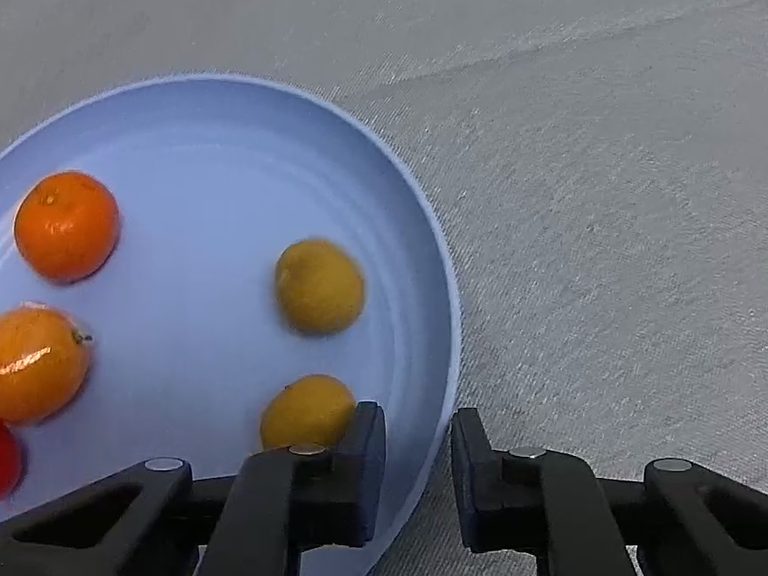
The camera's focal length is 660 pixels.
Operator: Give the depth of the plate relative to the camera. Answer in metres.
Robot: 0.224 metres.
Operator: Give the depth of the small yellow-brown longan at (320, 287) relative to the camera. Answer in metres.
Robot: 0.187 metres.
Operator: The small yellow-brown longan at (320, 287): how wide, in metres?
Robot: 0.026 metres.
